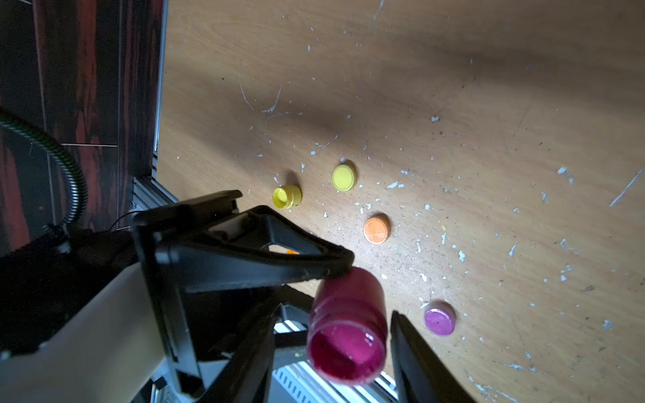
**Question:** Can you confirm the jaws are lined up with the yellow jar seen at (286, 196) to within 4.4cm?
a) Yes
b) No
**Answer:** b

**Question:** How far must you still advance to be level with the yellow jar seen at (286, 196)?
a) 195.6cm
b) 46.3cm
c) 22.5cm
d) 95.1cm
**Answer:** c

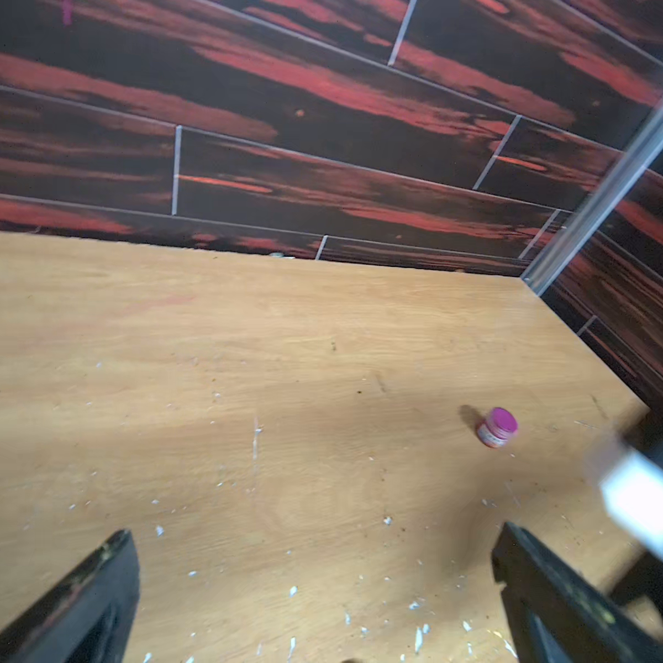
**Question:** How far must you still advance to be level with the magenta-capped jar?
a) 12.3cm
b) 26.2cm
**Answer:** b

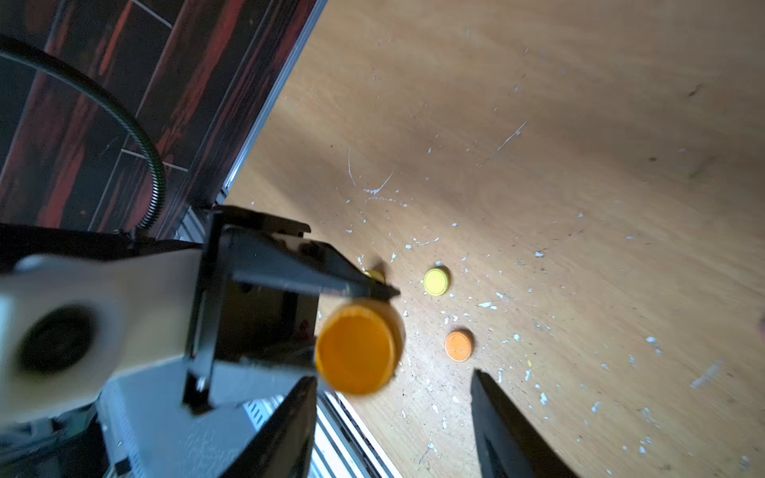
**Question:** How far must you still advance to be level with the yellow cap seen at (435, 281)?
a) 10.3cm
b) 22.2cm
c) 47.5cm
**Answer:** b

